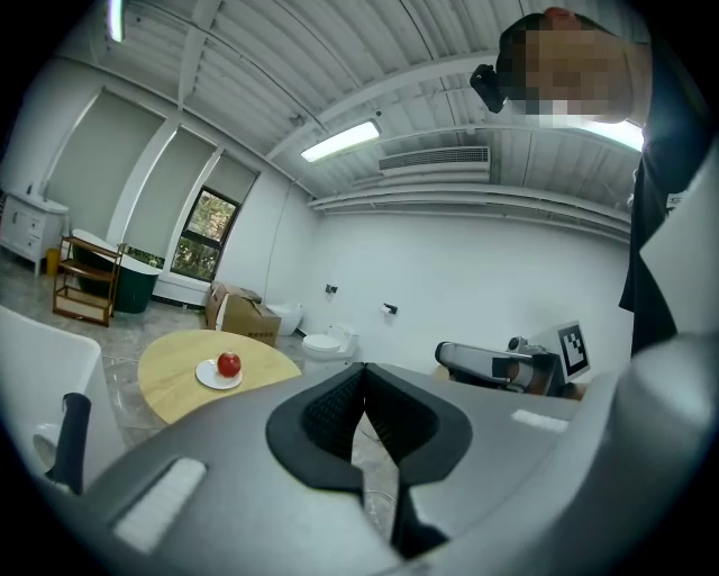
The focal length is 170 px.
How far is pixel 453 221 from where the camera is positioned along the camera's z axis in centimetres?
202.7

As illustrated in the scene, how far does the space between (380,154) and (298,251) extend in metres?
2.33

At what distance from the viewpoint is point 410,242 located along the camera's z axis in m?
2.28

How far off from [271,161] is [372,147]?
67.45 inches

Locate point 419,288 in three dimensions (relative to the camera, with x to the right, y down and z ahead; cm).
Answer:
(71.5, 6.5, 206.4)

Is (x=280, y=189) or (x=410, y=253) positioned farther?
(x=280, y=189)

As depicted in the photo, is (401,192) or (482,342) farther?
(401,192)

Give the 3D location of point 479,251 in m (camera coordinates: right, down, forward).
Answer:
(1.389, -0.381, 1.777)

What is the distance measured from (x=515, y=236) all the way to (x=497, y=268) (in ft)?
1.55

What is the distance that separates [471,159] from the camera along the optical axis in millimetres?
1232

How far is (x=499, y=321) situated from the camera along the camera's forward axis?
1497 millimetres

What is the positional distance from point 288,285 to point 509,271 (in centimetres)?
358.8

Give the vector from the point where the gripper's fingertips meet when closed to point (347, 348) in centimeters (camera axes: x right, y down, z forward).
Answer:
(-19.3, 75.6, 192.2)

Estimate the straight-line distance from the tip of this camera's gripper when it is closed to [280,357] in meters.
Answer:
0.77

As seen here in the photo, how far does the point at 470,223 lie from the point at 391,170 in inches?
46.84

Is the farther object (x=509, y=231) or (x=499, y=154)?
(x=509, y=231)

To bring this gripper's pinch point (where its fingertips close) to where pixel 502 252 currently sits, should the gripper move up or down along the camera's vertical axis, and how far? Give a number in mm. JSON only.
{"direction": "up", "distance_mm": 410}

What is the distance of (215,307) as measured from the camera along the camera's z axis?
1524 mm

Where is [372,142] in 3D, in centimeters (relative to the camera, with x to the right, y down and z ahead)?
(10.9, -156.6, 156.2)

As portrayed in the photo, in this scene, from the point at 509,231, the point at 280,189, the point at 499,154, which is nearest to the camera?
the point at 499,154

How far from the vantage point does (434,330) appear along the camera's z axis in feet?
6.07

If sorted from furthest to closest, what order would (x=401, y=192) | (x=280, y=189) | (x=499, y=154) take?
(x=280, y=189) → (x=401, y=192) → (x=499, y=154)

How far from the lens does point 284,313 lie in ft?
8.39

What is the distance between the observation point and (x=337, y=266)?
2.88m

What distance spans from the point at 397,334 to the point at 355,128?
2.31m

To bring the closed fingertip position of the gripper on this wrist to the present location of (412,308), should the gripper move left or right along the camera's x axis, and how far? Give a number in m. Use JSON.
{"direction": "right", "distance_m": 0.617}

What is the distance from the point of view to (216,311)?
58.20 inches
